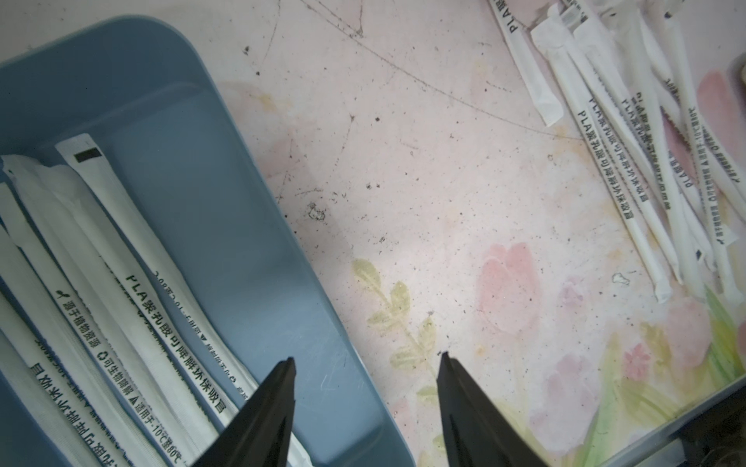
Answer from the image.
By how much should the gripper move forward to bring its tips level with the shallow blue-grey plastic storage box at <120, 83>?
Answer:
~3.6 inches
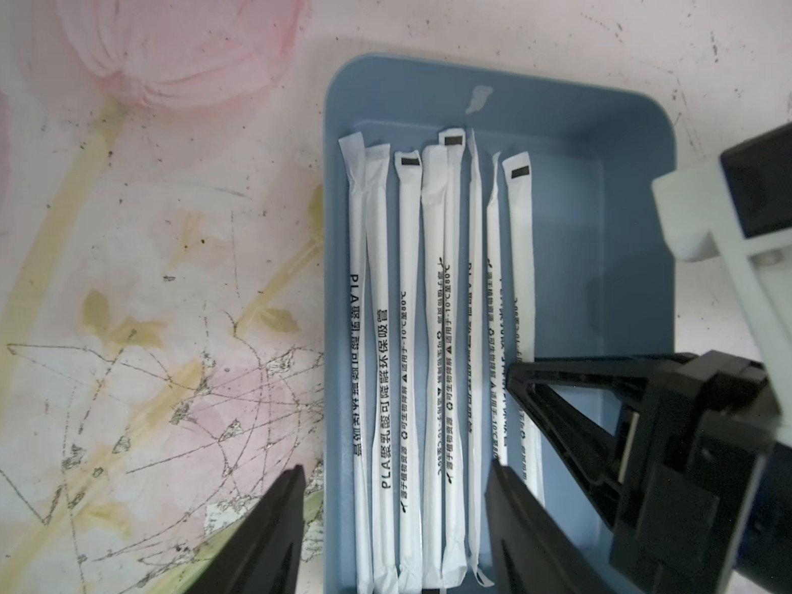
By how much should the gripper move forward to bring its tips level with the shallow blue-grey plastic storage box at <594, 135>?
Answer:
~6.5 inches
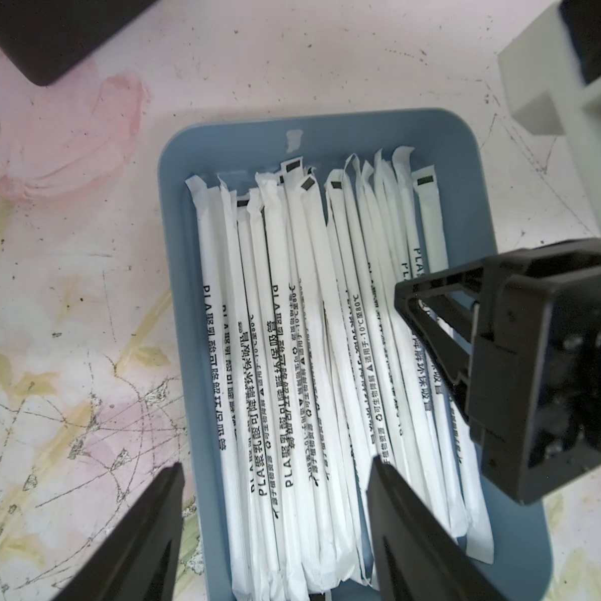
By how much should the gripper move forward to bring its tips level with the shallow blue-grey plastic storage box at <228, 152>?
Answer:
~6.0 inches
